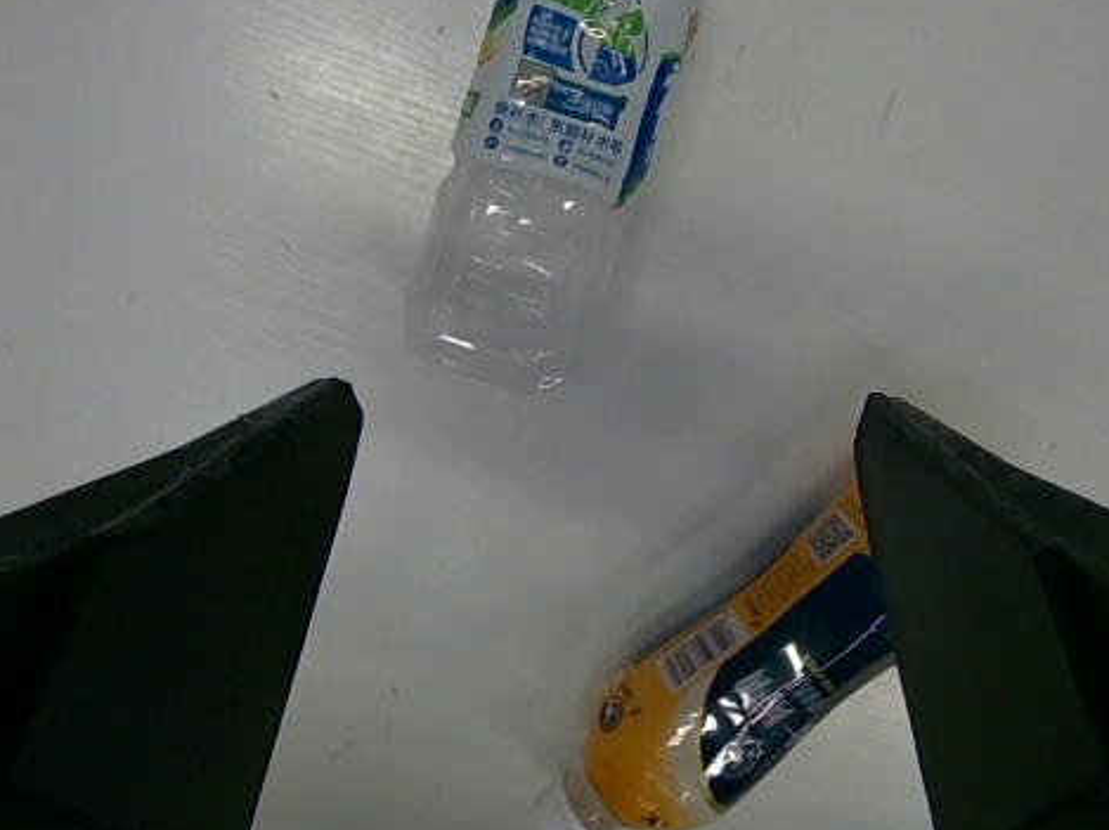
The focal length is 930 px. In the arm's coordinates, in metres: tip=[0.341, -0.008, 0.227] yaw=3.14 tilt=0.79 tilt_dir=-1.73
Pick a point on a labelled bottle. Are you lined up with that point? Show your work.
Labelled bottle: pixel (563, 112)
Where the gripper would land if lowered vertically: (549, 301)
Offset right in the image ≈ 0.005 m
Offset up in the image ≈ 0.059 m
Image right, in the arm's axes = (cos(yaw), sin(yaw)) = (cos(3.14), sin(3.14)) = (-1.000, 0.002)
Image up, in the arm's axes = (-sin(yaw), cos(yaw)) = (-0.002, -1.000)
Move = offset right × image right + offset up × image up = 0.005 × (-1.000, 0.002) + 0.059 × (-0.002, -1.000) = (-0.005, -0.059) m
Goal = tip + move = (0.341, -0.008) + (-0.005, -0.059) = (0.336, -0.067) m
Length of the move = √((-0.005)² + (-0.059)²) = 0.059 m
Lined up (within 0.02 m)? 0.059 ≥ 0.02, so no
